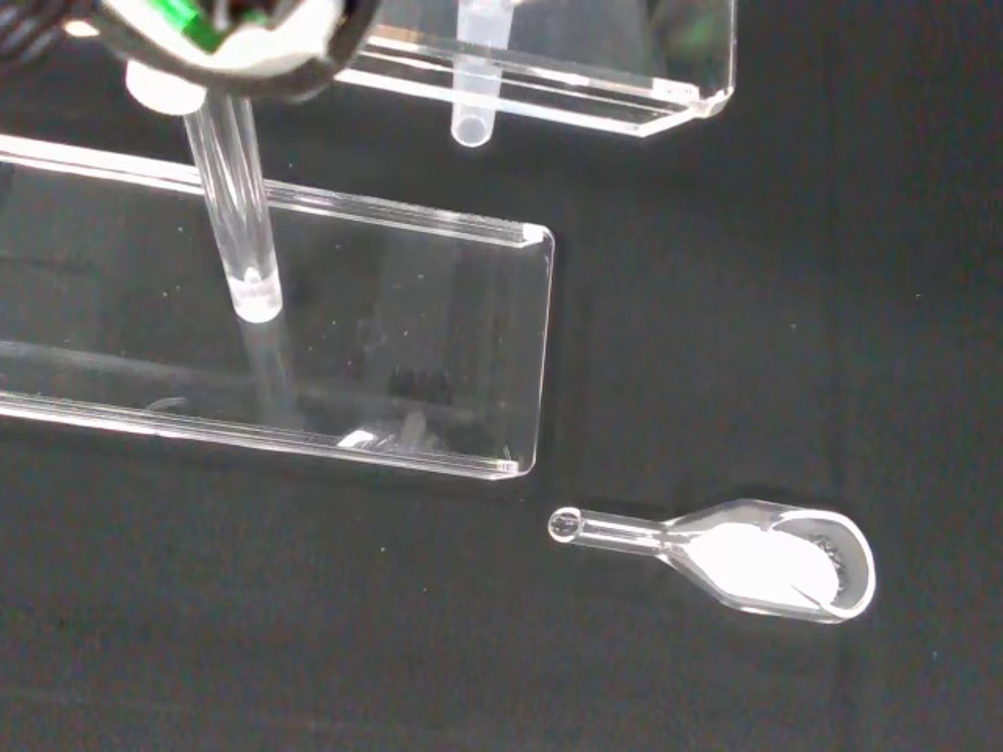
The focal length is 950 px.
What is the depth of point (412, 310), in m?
0.335
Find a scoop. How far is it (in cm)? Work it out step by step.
Pixel: (778, 560)
Edges: (548, 525), (875, 574)
Span in the image = √((875 - 548)² + (574 - 525)²) = 331 px
True span ≈ 10.8 cm
Depth = focal length × true span / span in the image = 950 × 10.8 / 331 = 31.0 cm
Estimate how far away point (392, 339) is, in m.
0.330
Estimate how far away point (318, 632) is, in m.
0.292
